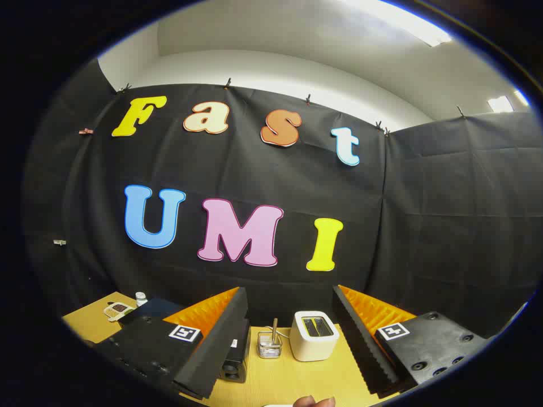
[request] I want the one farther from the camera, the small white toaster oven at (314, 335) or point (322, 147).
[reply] point (322, 147)
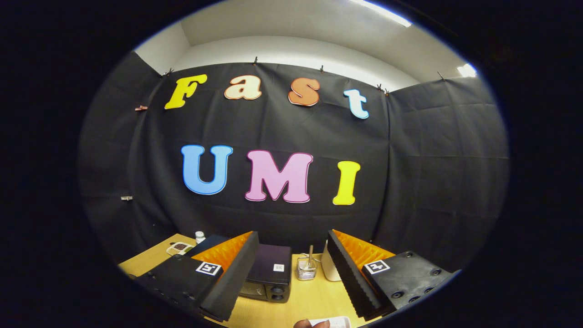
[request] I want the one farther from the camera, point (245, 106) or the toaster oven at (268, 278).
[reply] point (245, 106)
